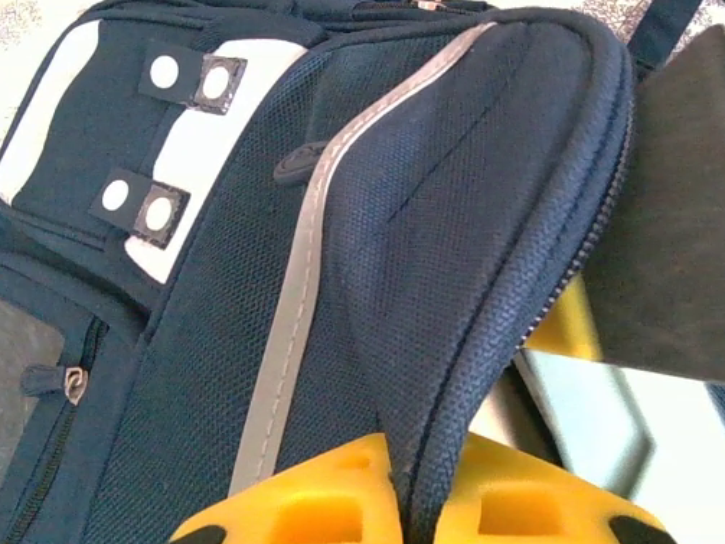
What depth does the camera see pixel (423, 348) at, in cm?
7.9
please estimate depth for pixel (695, 361)
I need it in cm.
8.3
Which one is less deep in the scene, pixel (16, 49) or pixel (621, 276)?
pixel (621, 276)
Say how far pixel (695, 361) is from pixel (619, 290). I need it in cm.
1.6
